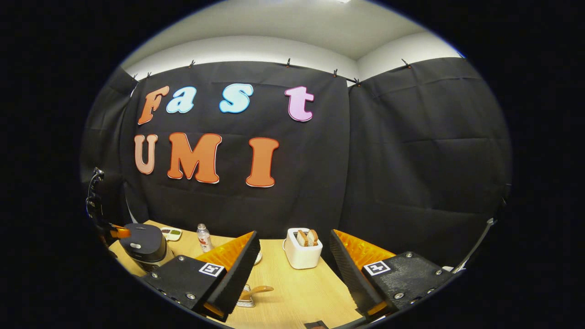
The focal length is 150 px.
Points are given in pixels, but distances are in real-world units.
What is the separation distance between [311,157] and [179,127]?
84.5 cm

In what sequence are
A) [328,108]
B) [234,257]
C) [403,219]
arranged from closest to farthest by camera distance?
1. [234,257]
2. [403,219]
3. [328,108]

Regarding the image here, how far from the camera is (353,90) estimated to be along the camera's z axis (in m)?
0.934

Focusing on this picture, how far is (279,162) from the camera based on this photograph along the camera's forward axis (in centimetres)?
81.3

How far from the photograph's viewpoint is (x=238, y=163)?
75.5 centimetres

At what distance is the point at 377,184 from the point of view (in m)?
0.718

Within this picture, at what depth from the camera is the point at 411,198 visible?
52.2 cm

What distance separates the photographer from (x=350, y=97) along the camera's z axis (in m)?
0.966

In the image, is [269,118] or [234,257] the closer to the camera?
[234,257]

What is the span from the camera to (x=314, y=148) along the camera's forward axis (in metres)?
0.857

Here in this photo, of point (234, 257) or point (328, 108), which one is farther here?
point (328, 108)

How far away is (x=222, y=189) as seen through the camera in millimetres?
741

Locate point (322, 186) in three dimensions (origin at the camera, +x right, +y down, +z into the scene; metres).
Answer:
(0.169, 0.131, 0.889)

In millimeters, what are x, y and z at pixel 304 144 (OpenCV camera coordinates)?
(55, -156, 842)

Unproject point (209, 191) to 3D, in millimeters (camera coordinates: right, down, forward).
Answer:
(-492, 150, 720)

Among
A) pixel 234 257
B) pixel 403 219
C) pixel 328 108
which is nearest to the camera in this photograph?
pixel 234 257

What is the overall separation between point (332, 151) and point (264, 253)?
30.49 inches

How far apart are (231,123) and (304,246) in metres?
0.777

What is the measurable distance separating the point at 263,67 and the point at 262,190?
2.970ft

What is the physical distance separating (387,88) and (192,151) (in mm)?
1267

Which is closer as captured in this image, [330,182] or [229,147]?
[229,147]

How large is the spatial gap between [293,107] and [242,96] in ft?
1.042

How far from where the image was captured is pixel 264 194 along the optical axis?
2.638 ft
